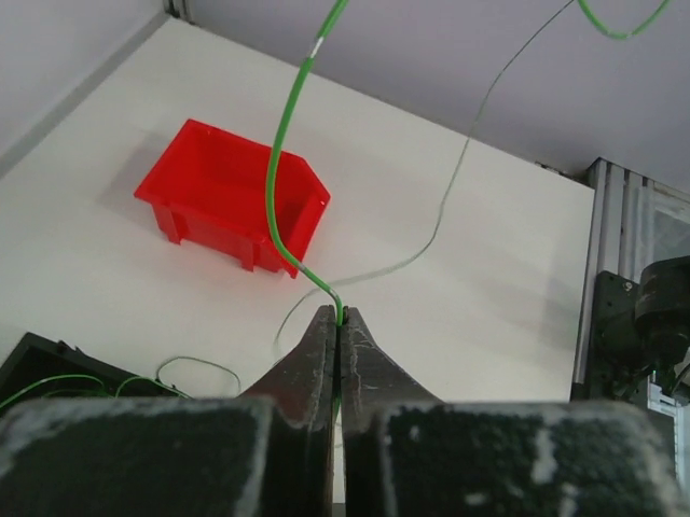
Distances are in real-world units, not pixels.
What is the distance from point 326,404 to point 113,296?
48.1cm

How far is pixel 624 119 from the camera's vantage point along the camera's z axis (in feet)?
2.168

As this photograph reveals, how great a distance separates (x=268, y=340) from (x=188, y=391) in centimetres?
9.5

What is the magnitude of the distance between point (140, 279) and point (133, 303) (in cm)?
2.9

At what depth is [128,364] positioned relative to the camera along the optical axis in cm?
46.0

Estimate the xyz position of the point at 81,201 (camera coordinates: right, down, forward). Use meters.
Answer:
(-0.310, -0.066, 0.540)

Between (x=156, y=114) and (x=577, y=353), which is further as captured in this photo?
(x=156, y=114)

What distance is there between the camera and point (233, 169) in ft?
1.844

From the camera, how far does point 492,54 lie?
657mm

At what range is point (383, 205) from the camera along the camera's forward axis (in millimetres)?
612

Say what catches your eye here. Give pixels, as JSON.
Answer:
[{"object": "green cables", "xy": [271, 183]}]

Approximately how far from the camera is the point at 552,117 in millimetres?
700

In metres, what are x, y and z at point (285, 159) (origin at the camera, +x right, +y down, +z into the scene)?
(-0.068, -0.112, 0.526)

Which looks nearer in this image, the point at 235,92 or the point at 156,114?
the point at 156,114

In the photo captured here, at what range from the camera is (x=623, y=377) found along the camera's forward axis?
0.531 metres

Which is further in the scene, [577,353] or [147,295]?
[577,353]

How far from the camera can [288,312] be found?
1.689ft

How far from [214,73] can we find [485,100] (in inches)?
16.28
